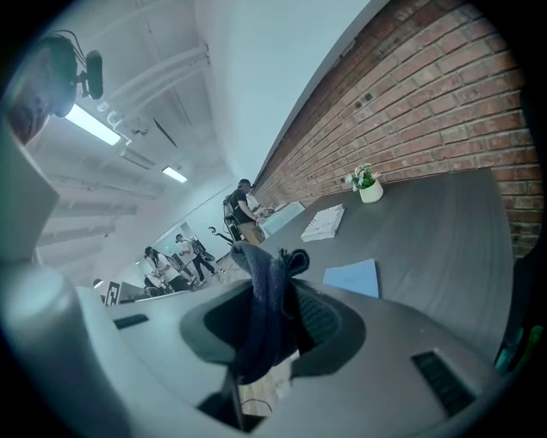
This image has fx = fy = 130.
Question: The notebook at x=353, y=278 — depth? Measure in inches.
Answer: Looks like 11.5 in.

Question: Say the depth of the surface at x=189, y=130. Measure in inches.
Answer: Around 83.1 in.

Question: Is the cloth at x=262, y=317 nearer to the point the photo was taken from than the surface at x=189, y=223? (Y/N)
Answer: Y.

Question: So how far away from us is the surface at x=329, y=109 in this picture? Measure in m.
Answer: I'd say 0.592 m.

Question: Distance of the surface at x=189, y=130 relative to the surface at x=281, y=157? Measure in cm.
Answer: That's roughly 227.6 cm.

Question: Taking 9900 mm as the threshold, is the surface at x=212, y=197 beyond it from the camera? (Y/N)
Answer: N.

